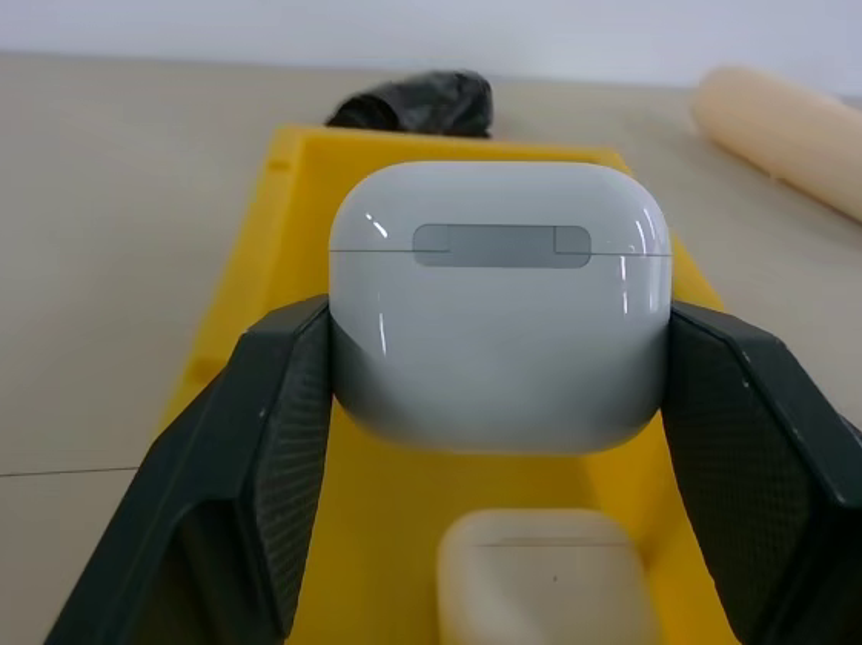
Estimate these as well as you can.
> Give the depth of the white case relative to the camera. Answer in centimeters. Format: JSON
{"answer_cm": 9}
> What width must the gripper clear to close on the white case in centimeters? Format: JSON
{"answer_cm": 5}
